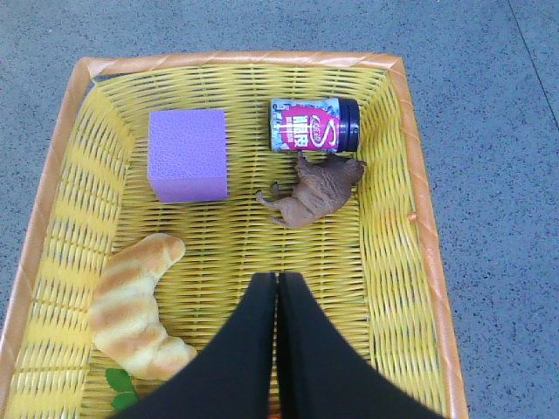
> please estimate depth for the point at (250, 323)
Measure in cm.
8.3
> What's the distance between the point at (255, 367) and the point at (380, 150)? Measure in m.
0.331
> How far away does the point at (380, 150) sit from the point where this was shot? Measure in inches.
14.9
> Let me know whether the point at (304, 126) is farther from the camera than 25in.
No.
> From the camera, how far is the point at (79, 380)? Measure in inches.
12.5
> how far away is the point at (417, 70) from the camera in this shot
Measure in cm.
45.6
